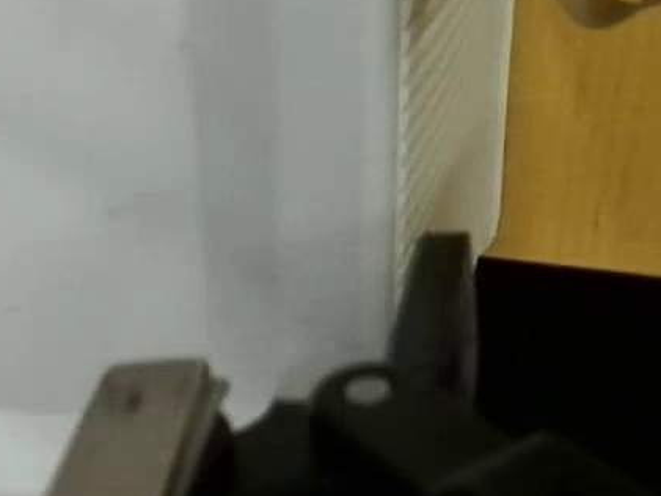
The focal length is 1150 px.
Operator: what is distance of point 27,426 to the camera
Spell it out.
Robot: Three hundred two millimetres.
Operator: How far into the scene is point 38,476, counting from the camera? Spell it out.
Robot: Three hundred twelve millimetres.
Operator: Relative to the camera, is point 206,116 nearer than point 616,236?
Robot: Yes.
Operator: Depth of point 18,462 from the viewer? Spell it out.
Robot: Three hundred ten millimetres.
